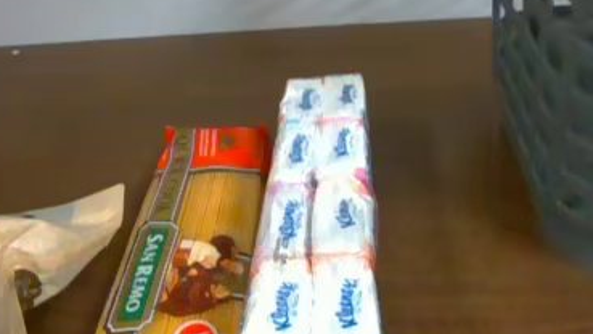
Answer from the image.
Checking: how far is the tissues at (304, 297) from the spaghetti at (174, 312)? Tell me briefly.
=> Around 8.2 cm, point to point.
Please report the distance between the lens and the spaghetti at (174, 312). Tell me briefly.
=> Around 25.5 cm.
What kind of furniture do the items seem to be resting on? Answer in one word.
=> Table
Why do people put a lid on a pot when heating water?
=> A lid keeps heat in, so the water boils sooner.
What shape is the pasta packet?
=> It is a long, flat rectangle.
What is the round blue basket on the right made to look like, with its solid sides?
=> It's grey, and its side has holes.
